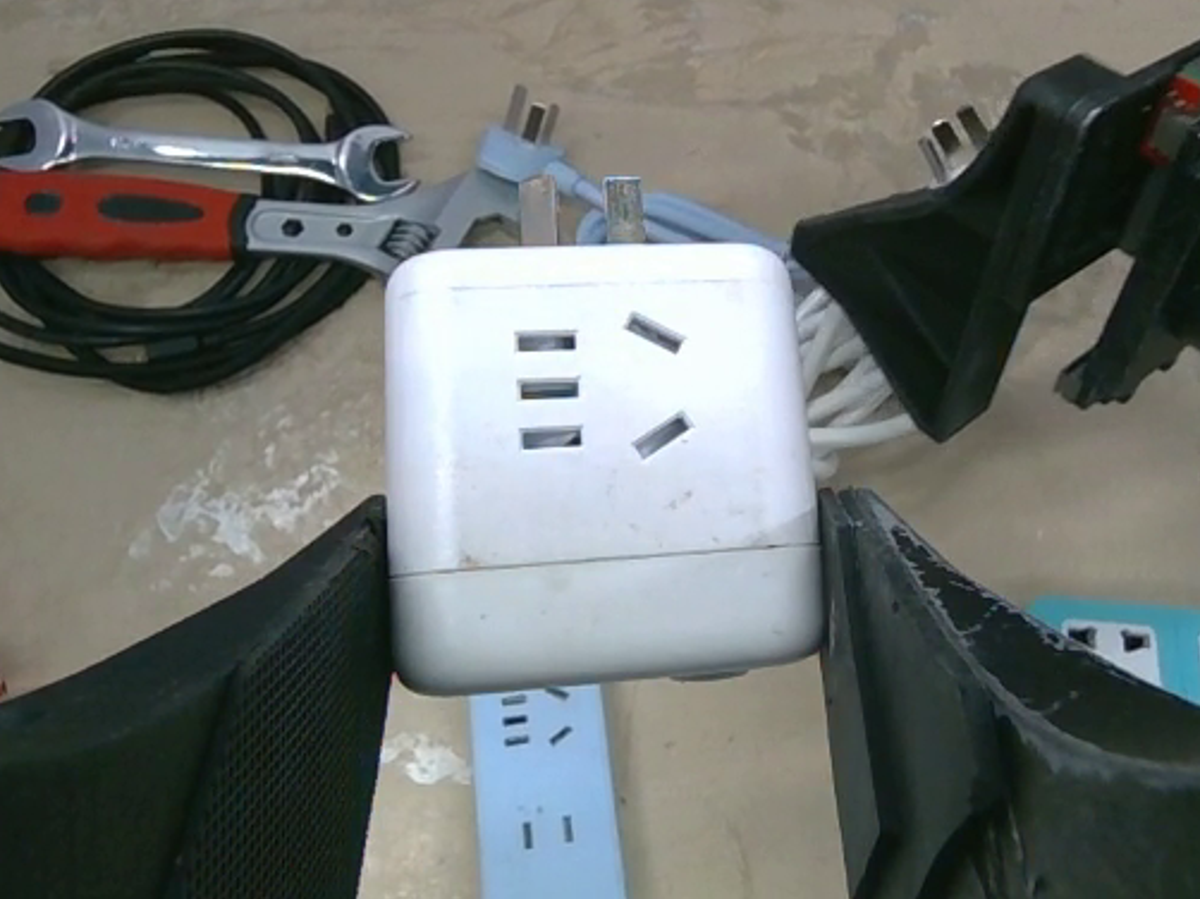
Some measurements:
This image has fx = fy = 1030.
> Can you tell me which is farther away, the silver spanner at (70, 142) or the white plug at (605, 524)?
the silver spanner
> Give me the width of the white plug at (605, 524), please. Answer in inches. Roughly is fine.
I'd say 2 inches.
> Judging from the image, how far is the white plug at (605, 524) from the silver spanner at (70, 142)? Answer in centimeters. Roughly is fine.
I get 40 centimeters.
